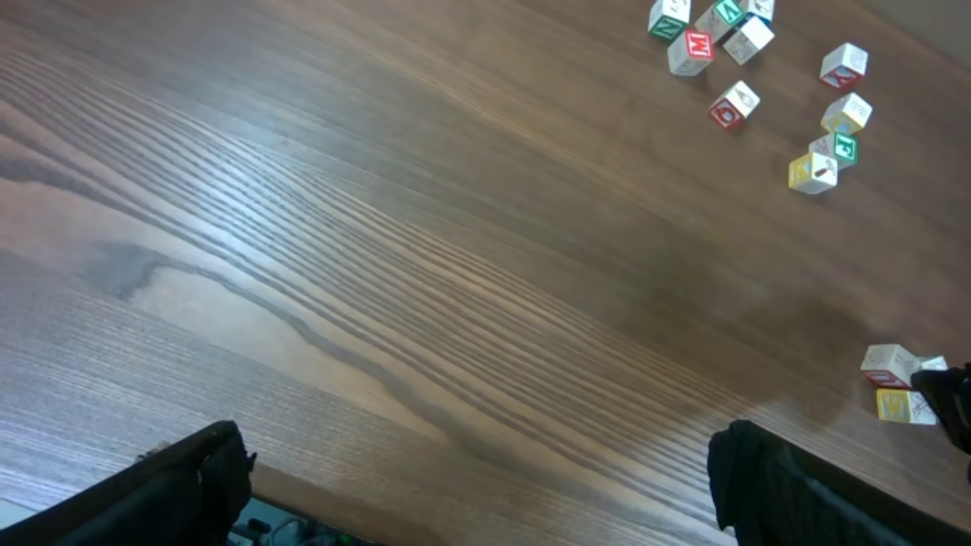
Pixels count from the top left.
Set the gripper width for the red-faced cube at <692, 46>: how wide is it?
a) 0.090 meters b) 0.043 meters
b
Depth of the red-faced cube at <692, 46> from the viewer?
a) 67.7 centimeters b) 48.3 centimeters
b
